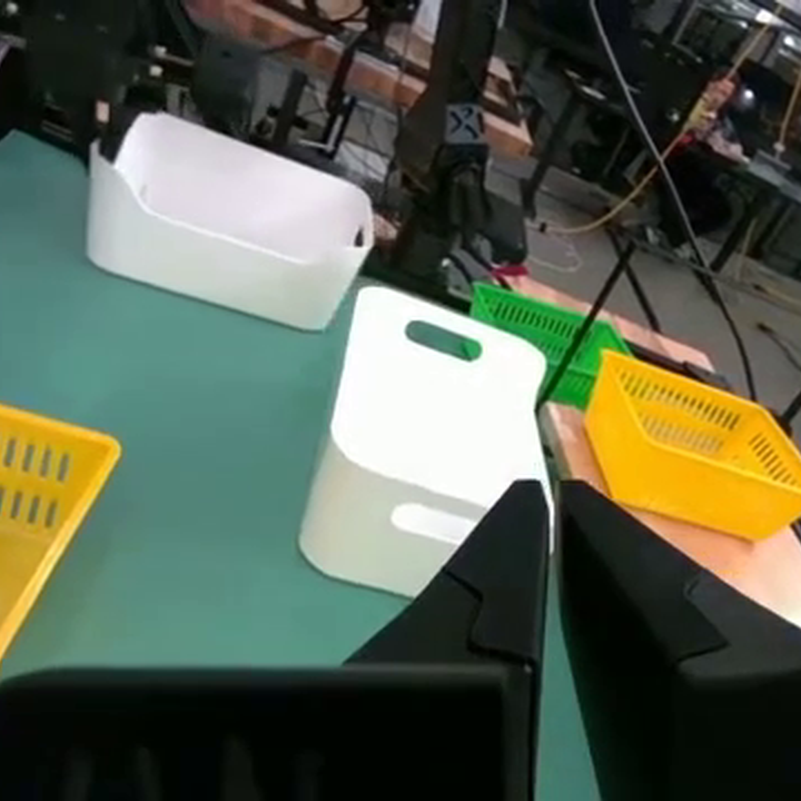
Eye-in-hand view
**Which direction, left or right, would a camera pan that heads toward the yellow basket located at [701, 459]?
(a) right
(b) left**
(a) right

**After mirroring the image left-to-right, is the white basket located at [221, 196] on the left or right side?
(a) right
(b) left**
(a) right

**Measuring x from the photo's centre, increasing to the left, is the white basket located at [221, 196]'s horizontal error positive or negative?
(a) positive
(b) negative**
(a) positive

